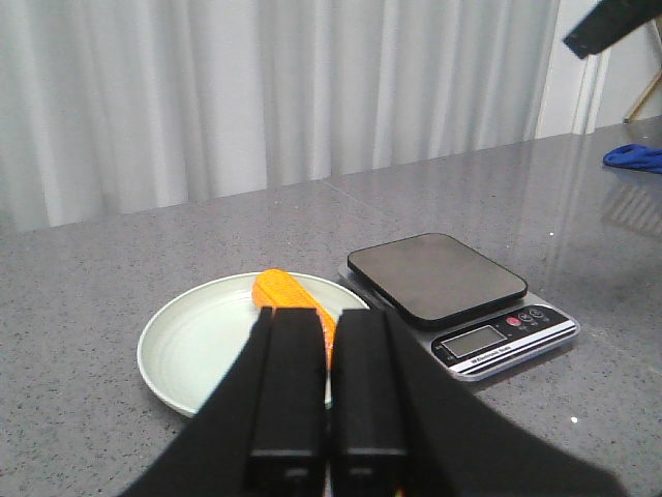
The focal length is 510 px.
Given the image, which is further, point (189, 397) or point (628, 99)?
point (628, 99)

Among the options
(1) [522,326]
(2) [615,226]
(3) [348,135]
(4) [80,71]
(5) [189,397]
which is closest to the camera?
(5) [189,397]

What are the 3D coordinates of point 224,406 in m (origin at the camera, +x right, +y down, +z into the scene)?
(-0.016, 0.028, 0.078)

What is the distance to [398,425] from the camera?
3.18 inches

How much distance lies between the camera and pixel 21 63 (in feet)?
1.977

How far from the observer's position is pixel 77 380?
0.411m

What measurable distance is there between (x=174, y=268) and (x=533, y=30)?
86.4 cm

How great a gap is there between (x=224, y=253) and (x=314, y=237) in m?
0.118

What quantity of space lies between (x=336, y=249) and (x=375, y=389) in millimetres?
542

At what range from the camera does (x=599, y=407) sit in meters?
0.390

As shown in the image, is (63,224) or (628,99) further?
(628,99)

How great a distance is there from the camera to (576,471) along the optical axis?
62 millimetres

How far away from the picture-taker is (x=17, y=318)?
49.0 cm

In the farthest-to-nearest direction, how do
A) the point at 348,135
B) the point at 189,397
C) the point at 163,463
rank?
the point at 348,135
the point at 189,397
the point at 163,463

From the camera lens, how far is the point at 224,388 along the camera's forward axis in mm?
83

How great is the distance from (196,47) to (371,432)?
0.727 m

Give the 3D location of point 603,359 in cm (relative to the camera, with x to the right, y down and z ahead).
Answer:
(23.4, 11.6, 44.1)

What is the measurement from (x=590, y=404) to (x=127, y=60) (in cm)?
65.0

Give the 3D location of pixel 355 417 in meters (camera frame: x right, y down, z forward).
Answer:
(0.004, 0.031, 0.082)

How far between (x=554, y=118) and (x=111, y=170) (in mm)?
931

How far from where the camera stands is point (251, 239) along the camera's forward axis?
653mm

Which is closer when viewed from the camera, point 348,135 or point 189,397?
point 189,397

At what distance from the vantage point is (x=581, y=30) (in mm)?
352
